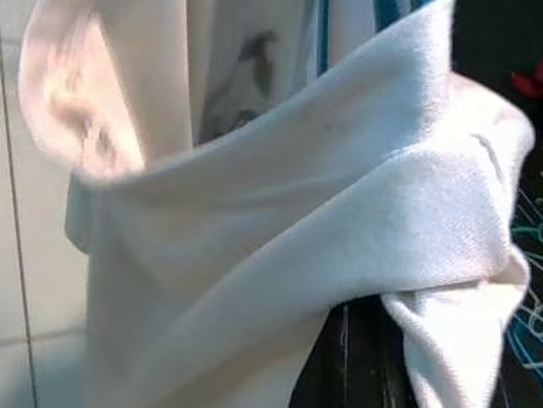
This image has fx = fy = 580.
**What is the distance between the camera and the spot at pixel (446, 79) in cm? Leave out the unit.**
7.7

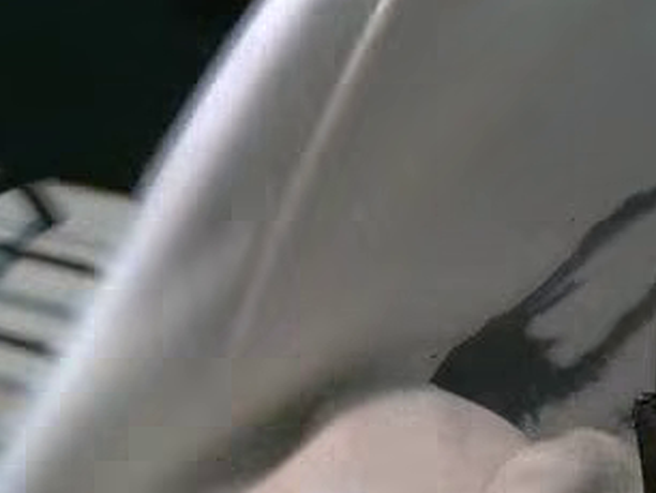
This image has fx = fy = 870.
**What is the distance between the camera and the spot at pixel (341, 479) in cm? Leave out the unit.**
7.6

